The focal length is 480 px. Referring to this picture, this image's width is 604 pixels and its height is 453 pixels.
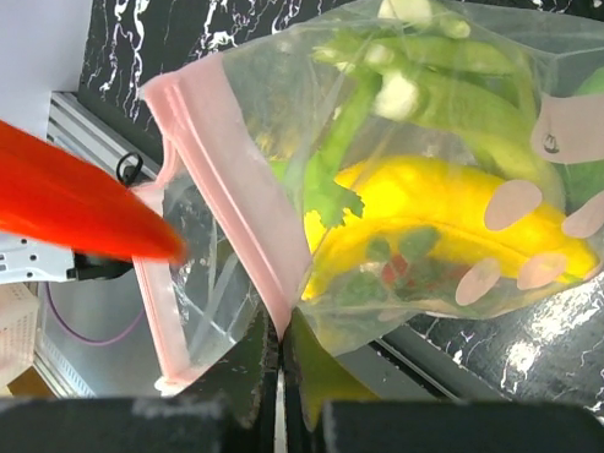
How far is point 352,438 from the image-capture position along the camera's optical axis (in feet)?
0.11

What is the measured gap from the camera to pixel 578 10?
33.7 centimetres

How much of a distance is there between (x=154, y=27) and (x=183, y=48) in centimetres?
5.6

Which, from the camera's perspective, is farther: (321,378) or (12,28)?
(12,28)

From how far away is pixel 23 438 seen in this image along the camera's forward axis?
0.03 m

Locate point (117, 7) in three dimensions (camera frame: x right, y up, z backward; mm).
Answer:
(-237, 279, -615)

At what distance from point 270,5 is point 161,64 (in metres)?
0.18

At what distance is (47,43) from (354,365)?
0.62m

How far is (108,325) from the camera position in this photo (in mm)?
766

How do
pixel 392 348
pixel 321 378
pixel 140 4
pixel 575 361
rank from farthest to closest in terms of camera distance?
1. pixel 140 4
2. pixel 392 348
3. pixel 575 361
4. pixel 321 378

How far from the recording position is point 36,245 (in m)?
0.47

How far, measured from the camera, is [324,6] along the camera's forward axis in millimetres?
446

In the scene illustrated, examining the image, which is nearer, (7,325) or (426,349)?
(426,349)

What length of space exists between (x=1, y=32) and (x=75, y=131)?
0.15 m

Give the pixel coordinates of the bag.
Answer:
[429,195]

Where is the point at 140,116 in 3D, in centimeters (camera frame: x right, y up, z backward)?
(-21.2, 14.3, -62.7)

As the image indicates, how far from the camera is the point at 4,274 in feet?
1.49

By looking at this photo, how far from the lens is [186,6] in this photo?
0.55 meters
